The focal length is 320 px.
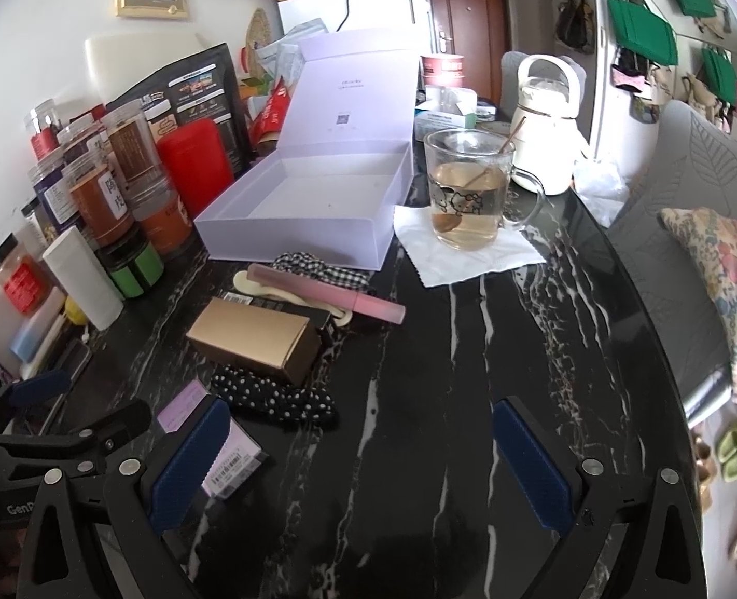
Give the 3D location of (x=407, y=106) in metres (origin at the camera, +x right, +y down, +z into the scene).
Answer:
(0.061, -0.294, 0.420)

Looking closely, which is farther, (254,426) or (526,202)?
(526,202)

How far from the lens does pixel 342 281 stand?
268 millimetres

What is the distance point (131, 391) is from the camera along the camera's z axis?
237 mm

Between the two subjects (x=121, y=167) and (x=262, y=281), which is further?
(x=121, y=167)

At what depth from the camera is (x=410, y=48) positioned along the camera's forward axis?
43.4 centimetres

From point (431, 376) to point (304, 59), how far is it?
1.993ft

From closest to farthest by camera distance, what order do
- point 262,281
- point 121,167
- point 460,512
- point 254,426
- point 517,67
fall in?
point 460,512 → point 254,426 → point 262,281 → point 121,167 → point 517,67

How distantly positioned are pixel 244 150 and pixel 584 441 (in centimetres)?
61.7

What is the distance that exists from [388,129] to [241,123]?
264mm

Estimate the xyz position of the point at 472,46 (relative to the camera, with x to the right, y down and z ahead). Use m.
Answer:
(1.229, -2.931, 2.709)

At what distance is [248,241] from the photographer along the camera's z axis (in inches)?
12.93

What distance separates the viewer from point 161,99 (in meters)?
0.374

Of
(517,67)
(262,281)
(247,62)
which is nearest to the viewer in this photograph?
(262,281)

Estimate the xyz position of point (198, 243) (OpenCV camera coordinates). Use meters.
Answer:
(-0.242, -0.081, 0.404)

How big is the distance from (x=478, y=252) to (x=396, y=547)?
0.271 meters

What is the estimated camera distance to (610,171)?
4.860 ft

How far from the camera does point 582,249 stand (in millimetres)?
300

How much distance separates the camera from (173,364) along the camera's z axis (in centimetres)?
25.7

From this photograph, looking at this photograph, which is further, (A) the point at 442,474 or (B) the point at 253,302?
(B) the point at 253,302

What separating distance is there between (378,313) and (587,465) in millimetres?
200

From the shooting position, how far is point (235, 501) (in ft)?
0.553

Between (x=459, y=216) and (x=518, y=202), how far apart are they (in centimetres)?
15.8
